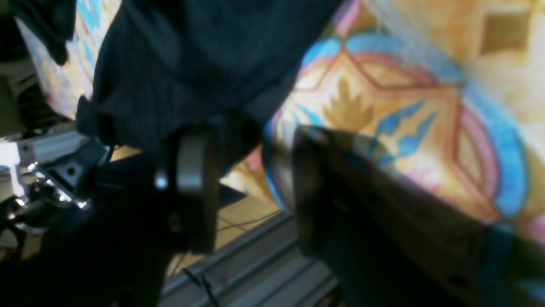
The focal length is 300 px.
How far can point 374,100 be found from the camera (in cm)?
9.1

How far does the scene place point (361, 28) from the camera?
0.282 feet

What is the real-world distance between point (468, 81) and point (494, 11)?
0.014 metres

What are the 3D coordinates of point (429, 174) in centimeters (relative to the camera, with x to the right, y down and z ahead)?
(4.2, 0.6, 8.5)

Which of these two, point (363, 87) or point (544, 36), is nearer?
point (544, 36)

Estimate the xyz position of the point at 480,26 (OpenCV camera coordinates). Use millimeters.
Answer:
(43, -26, 67)

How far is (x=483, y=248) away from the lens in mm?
77

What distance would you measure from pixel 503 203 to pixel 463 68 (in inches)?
1.31

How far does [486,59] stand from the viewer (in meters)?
0.069

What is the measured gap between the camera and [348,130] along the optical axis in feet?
0.303

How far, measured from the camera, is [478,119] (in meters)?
0.073

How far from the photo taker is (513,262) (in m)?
0.077

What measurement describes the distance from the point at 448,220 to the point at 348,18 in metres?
0.060

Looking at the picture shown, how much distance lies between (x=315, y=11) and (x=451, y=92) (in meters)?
0.043

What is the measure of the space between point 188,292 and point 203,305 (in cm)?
1.5

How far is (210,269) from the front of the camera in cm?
22.8

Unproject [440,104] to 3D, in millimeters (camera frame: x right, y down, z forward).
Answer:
(41, -12, 78)

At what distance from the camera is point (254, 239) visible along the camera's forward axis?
0.848 ft

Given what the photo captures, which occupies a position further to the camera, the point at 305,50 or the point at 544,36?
the point at 305,50
